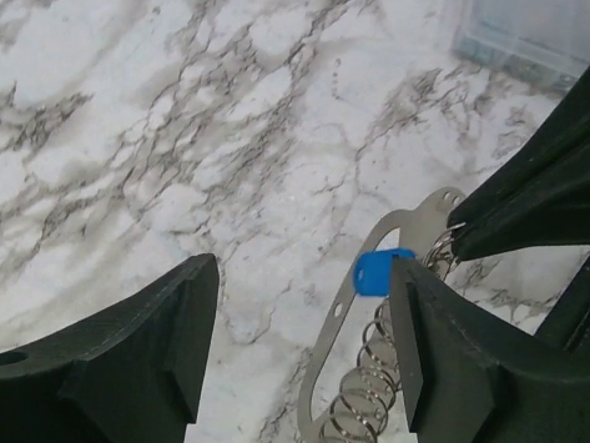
closest to cam between the surface at 418,429 and the surface at 87,129? Reply in plain English.
=> Between the surface at 418,429 and the surface at 87,129, the one that comes first in depth is the surface at 418,429.
does the surface at 430,286 sit closer to the lens than the surface at 8,46 does
(yes/no)
=> Yes.
What distance separates the surface at 278,191 from the camera? Reply in plain English.
=> In this image, the depth of the surface at 278,191 is roughly 383 millimetres.
What depth does the camera see the surface at 177,286 at? Reply in plain English.
=> In this image, the depth of the surface at 177,286 is roughly 115 millimetres.
